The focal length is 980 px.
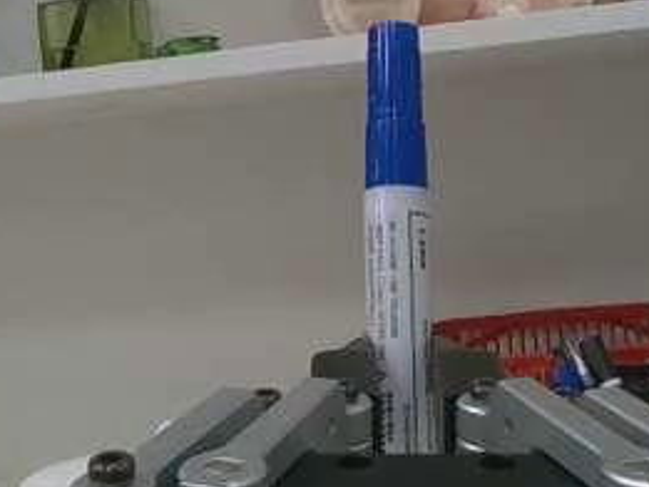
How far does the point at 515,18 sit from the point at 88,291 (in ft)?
1.59

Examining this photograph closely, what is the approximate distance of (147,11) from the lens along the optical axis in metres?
0.85

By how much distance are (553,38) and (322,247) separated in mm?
330

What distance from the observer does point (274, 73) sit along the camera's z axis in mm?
632

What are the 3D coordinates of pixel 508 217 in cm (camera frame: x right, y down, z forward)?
(15.8, -2.3, 83.5)

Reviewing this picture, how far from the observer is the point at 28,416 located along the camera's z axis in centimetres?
91.8

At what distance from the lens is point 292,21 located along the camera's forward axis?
84.6cm

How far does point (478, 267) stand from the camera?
2.764 ft

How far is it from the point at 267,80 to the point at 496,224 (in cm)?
27.2

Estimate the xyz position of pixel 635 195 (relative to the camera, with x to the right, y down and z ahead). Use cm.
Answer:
(26.3, -4.1, 81.8)

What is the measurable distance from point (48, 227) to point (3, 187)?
0.185ft

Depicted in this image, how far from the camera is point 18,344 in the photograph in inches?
35.97

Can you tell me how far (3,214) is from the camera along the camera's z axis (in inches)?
35.61

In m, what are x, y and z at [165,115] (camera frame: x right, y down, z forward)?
(-0.142, -0.115, 0.868)

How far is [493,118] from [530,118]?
3.2 centimetres

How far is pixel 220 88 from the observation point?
2.265 ft

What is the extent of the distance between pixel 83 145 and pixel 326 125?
224mm

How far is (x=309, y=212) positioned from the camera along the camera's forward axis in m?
0.86
